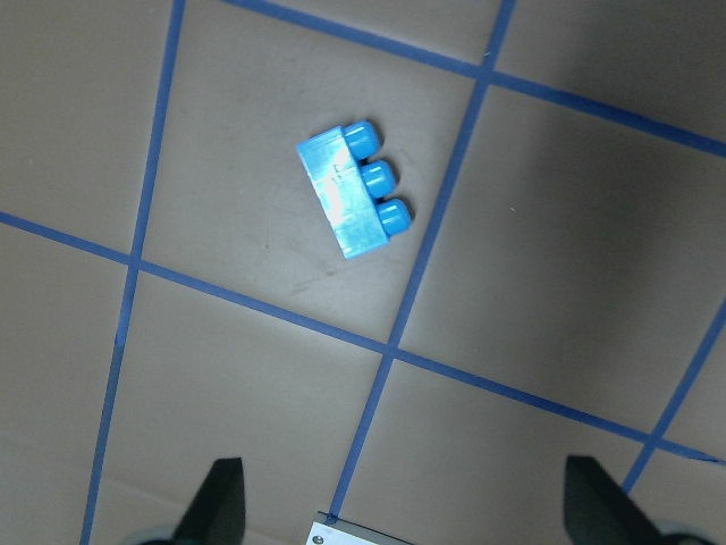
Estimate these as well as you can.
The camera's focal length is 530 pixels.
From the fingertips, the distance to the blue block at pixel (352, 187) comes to 0.27 m.
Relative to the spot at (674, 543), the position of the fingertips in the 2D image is higher.
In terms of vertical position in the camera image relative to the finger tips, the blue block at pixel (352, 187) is further up.
